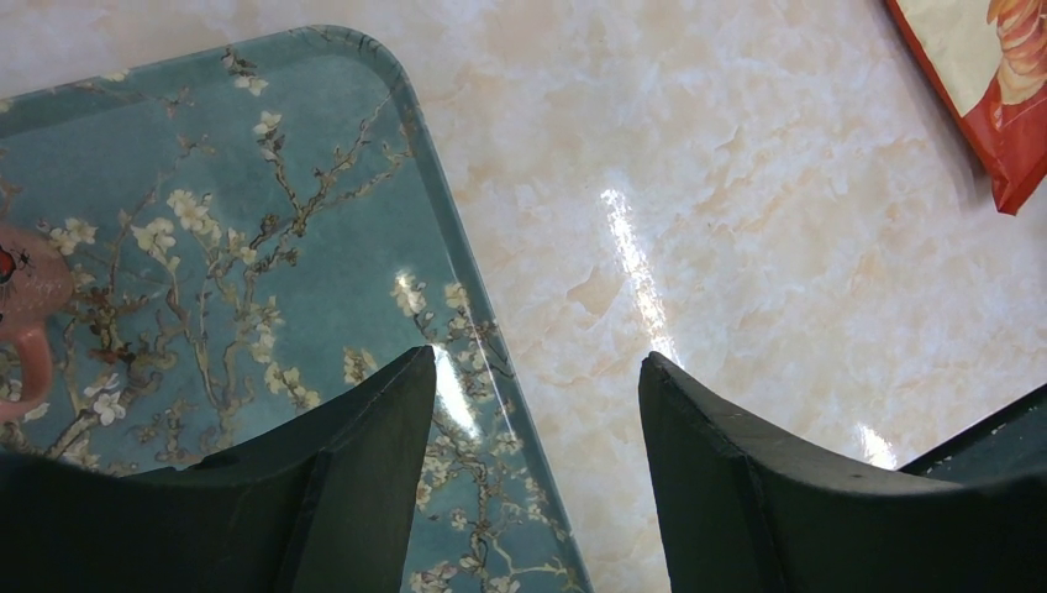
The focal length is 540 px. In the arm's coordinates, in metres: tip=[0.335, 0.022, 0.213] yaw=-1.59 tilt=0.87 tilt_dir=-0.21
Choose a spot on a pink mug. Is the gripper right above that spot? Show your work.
Pink mug: at (33, 271)
Spot straight below the gripper: (463, 320)
Error right in the picture ≈ -0.199 m
Error up in the picture ≈ 0.027 m
Picture right, in the arm's axes = (cos(yaw), sin(yaw)) = (cos(-1.59), sin(-1.59)) = (-0.019, -1.000)
Picture up, in the arm's axes = (-sin(yaw), cos(yaw)) = (1.000, -0.019)
Move = error right · picture right + error up · picture up = -0.199 · (-0.019, -1.000) + 0.027 · (1.000, -0.019) = (0.031, 0.198) m
New position = tip + move = (0.335, 0.022) + (0.031, 0.198) = (0.366, 0.220) m
Distance to move = √(0.031² + 0.198²) = 0.200 m
Lined up (within 0.02 m)? 0.200 ≥ 0.02, so no
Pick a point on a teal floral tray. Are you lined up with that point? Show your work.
Teal floral tray: at (224, 173)
Spot straight below the gripper: (463, 320)
Error right in the picture ≈ -0.135 m
Error up in the picture ≈ 0.083 m
Picture right, in the arm's axes = (cos(yaw), sin(yaw)) = (cos(-1.59), sin(-1.59)) = (-0.019, -1.000)
Picture up, in the arm's axes = (-sin(yaw), cos(yaw)) = (1.000, -0.019)
Move = error right · picture right + error up · picture up = -0.135 · (-0.019, -1.000) + 0.083 · (1.000, -0.019) = (0.086, 0.133) m
New position = tip + move = (0.335, 0.022) + (0.086, 0.133) = (0.421, 0.155) m
Distance to move = √(0.086² + 0.133²) = 0.158 m
Lined up (within 0.02 m)? 0.158 ≥ 0.02, so no
